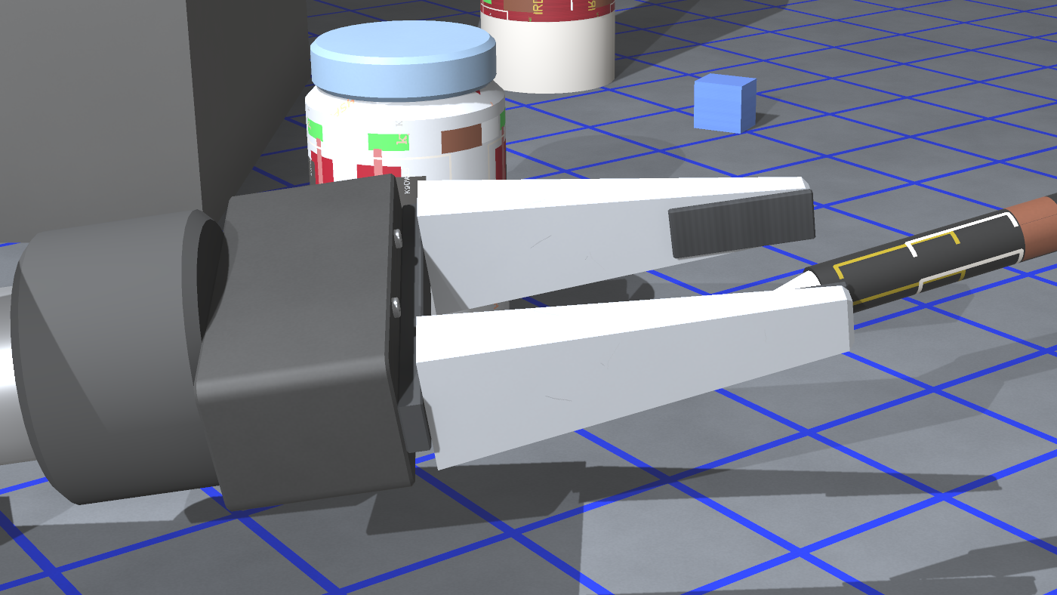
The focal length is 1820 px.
Operator: Report the point-to-point distance between the block at 725,103 and the spot at 202,581. Tell me briefly.
Robot: They're about 497 millimeters apart.
Operator: Report the point-to-point distance between the spot at 288,245 and the spot at 989,4. Tell me briefly.
Robot: They're about 860 millimeters apart.
Operator: Report the point-to-point distance between the spot at 476,430 and the spot at 785,216. Tell me briefly.
Robot: They're about 109 millimeters apart.
Operator: Report the point-to-point distance between the spot at 497,386 and the spot at 155,65. Tell me briefly.
Robot: They're about 367 millimeters apart.
Operator: Who's closer to the camera, the block at 725,103 or the spot at 155,65? Tell me briefly.
Robot: Should be the spot at 155,65.
Operator: What's the range from the camera to the spot at 497,386? Tell me briefly.
Robot: Close to 431 millimeters.
